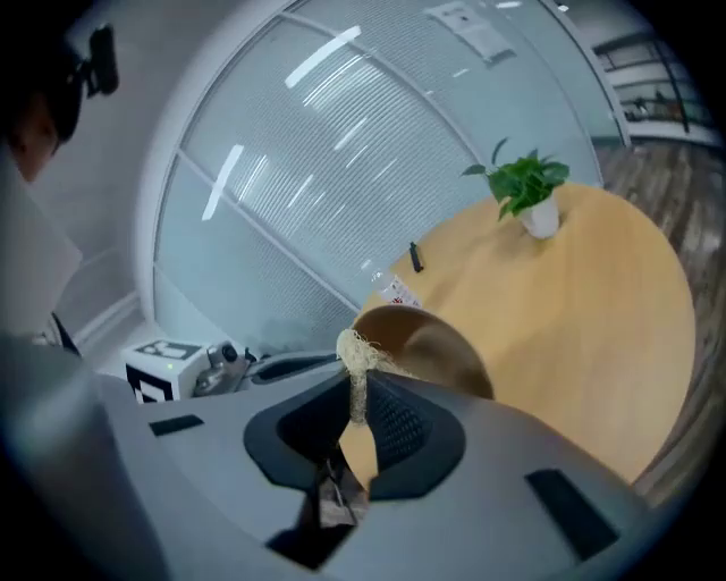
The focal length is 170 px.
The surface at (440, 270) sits 54.0 cm from the camera.
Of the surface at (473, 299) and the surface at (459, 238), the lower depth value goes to the surface at (473, 299).
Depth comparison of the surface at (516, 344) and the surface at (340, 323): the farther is the surface at (340, 323).
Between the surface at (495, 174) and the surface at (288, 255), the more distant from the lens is the surface at (288, 255).
